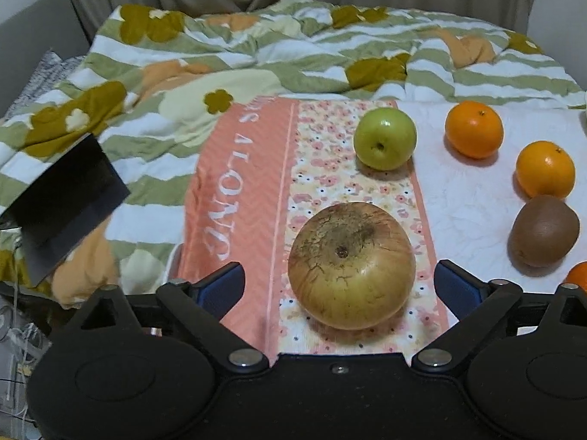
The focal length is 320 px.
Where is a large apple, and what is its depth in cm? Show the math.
Pixel: (384, 140)
Edges: (370, 167), (399, 110)
Apparent span = √((399 − 370)² + (167 − 110)²) = 64 px
True span ≈ 5.4 cm
Depth = focal length × true span / apparent span = 320 × 5.4 / 64 = 27.0 cm
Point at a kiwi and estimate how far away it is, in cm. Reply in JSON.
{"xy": [545, 231], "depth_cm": 19.5}
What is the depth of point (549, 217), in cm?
19.9
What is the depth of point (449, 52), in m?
0.785
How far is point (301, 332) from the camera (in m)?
0.186
